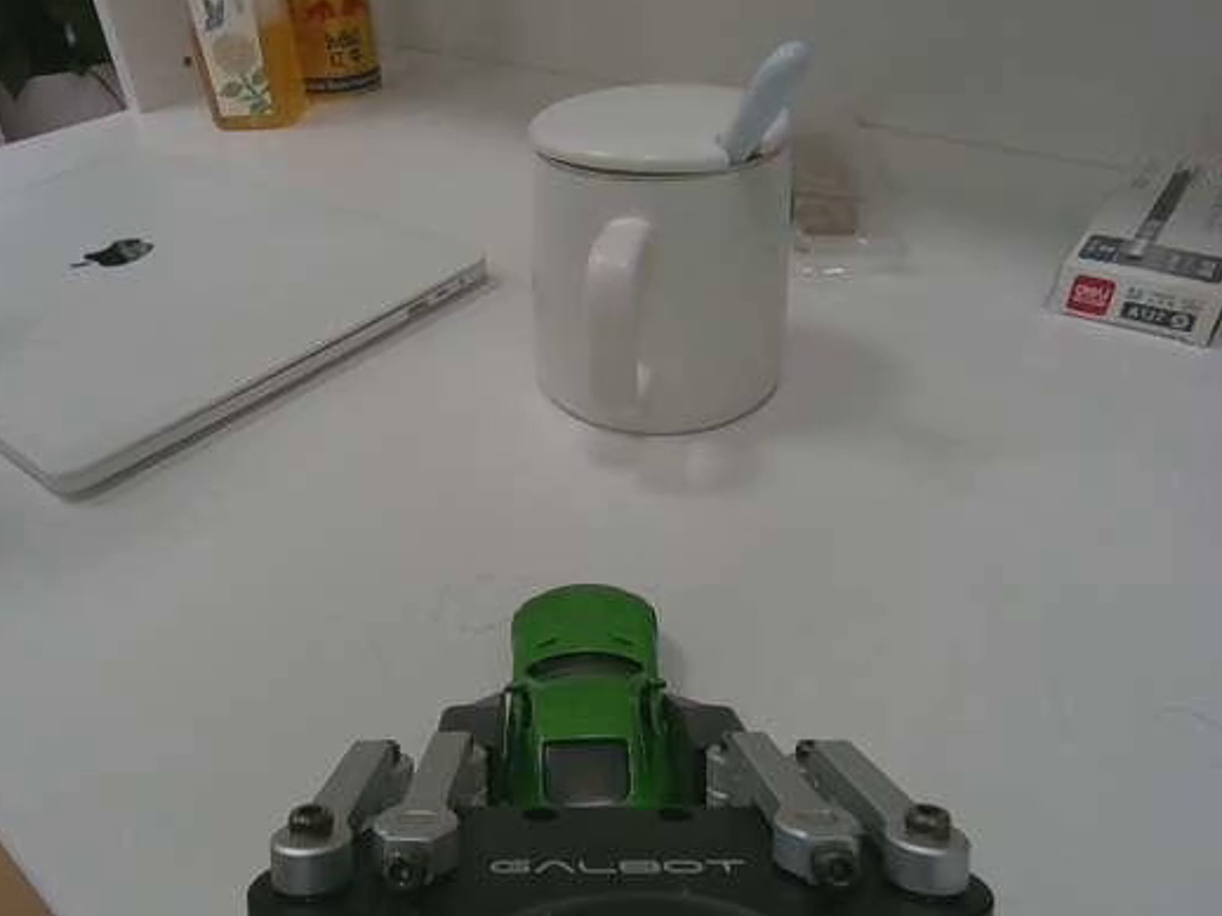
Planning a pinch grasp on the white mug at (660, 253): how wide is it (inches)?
3.2in

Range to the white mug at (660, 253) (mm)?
271mm

